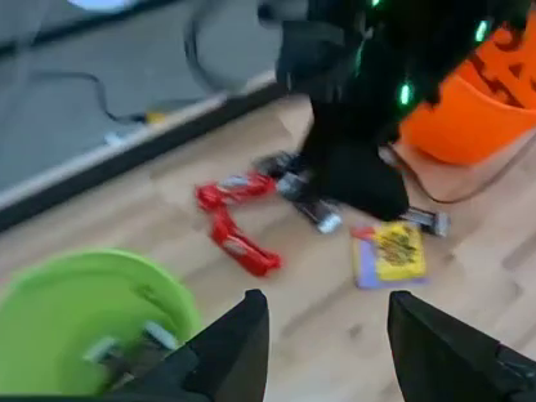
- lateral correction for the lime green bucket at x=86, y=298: left
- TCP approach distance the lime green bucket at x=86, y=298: 0.213 m
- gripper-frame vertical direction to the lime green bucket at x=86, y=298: down
